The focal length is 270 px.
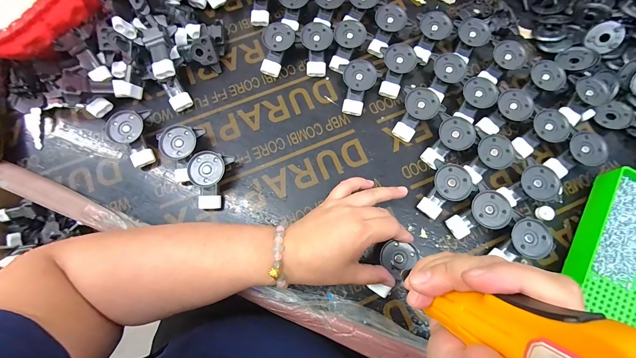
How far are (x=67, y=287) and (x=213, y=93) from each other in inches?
10.37

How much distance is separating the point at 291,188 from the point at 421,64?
25.0 cm

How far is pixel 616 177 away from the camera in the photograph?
30.9 cm

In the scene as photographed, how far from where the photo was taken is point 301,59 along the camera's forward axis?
0.386 meters

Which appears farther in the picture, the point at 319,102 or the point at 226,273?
the point at 319,102

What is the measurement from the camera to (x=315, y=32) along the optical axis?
1.207 ft

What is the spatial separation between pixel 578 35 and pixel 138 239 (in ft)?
2.019

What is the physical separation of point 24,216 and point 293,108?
1.957ft

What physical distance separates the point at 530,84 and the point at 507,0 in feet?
0.521

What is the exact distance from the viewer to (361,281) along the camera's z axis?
0.908 feet

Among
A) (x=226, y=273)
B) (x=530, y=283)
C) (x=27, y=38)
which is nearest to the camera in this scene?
(x=530, y=283)

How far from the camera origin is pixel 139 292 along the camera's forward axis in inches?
10.00

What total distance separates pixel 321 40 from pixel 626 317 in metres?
0.481

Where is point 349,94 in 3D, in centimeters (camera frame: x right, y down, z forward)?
(4.2, -11.3, 35.9)

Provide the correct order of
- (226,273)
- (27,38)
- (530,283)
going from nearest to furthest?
(530,283) < (226,273) < (27,38)

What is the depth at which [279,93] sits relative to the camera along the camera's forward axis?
374 mm

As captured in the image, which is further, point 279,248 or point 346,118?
point 346,118

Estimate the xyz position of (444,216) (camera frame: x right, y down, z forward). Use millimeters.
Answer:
(158, 46, 336)

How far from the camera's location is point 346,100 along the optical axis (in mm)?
359

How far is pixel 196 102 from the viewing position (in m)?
0.367

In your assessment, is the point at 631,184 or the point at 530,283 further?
the point at 631,184

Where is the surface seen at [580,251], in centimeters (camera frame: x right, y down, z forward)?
(29.4, 8.1, 30.2)

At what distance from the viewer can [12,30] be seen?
0.290 meters
